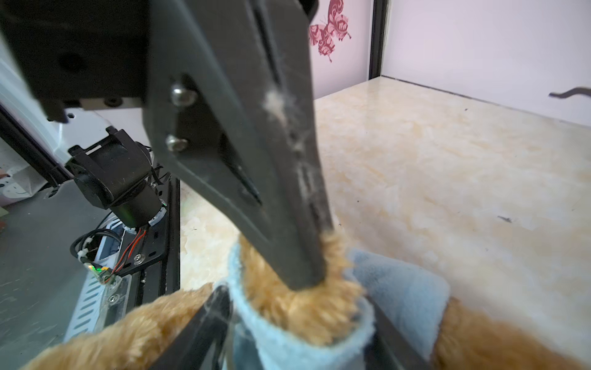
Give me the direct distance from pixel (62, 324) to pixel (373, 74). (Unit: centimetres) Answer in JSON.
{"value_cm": 95.1}

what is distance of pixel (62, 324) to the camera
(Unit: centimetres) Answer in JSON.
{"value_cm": 25.8}

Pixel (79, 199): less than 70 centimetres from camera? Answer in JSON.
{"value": true}

